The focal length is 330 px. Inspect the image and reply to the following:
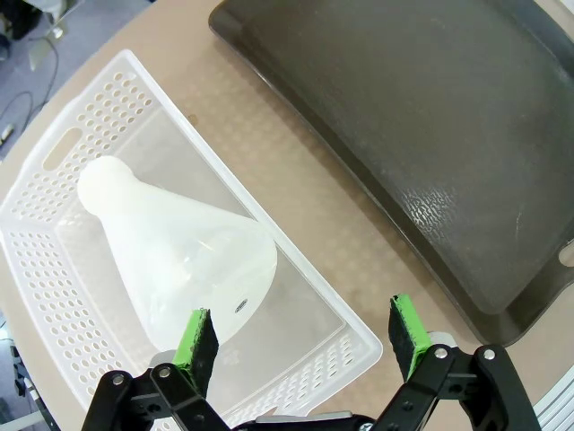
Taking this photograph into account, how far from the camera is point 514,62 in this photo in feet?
0.774

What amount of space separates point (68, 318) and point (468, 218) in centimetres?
35.1

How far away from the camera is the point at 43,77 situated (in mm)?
1405

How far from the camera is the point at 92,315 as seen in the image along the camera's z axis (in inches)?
10.44

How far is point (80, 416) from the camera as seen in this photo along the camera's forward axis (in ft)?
0.864

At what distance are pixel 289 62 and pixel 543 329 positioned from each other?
0.331 metres

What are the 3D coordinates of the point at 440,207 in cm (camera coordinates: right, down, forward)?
(12.1, -0.9, 23.4)

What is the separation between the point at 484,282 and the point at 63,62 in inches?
81.66

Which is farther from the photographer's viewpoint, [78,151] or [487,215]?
[78,151]

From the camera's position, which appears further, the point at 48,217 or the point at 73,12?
the point at 73,12

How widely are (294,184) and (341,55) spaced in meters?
0.125

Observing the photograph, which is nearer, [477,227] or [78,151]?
[477,227]

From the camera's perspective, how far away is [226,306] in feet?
0.638

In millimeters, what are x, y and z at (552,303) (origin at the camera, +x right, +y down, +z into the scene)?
(235, 74, 210)

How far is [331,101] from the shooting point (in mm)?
256

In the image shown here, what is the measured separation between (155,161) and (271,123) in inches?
4.39

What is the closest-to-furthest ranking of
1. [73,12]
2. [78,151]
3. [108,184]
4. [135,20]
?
[108,184], [78,151], [135,20], [73,12]

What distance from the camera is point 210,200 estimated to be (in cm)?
26.6

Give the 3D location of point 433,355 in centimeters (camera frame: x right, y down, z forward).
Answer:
(4.7, 4.3, 9.0)

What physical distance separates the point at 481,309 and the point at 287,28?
0.299 meters

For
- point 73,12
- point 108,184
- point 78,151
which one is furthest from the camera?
point 73,12

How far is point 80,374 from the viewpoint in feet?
0.666

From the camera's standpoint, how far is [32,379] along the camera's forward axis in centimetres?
27.9
